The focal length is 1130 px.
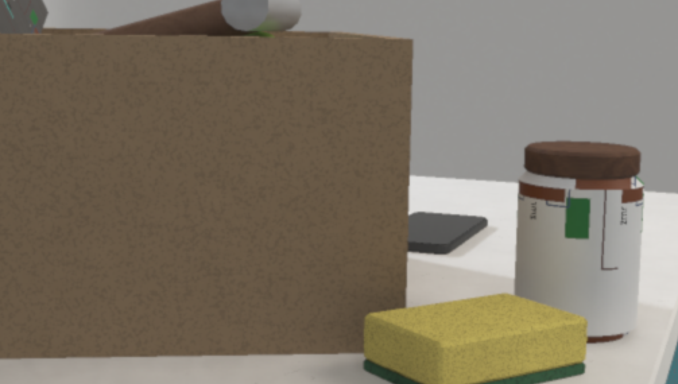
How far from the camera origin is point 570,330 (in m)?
0.58

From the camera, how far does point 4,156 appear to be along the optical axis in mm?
577

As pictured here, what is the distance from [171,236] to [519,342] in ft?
0.61

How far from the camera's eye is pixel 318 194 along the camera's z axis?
1.968 feet

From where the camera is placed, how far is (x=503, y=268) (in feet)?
2.74

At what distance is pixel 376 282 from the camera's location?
61.1 centimetres

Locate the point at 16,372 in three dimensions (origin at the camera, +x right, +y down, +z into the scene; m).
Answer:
(-0.163, 0.091, 0.571)

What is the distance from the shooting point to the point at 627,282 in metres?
0.64

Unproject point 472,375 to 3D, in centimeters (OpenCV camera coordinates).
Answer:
(6.4, 8.8, 54.4)

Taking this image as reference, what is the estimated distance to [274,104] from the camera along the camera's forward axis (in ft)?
1.93

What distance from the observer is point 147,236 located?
592 millimetres

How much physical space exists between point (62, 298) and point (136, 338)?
0.04 meters

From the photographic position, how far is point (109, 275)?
0.59 m

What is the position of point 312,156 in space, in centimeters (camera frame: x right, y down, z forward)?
(-1.4, -1.9, 59.6)
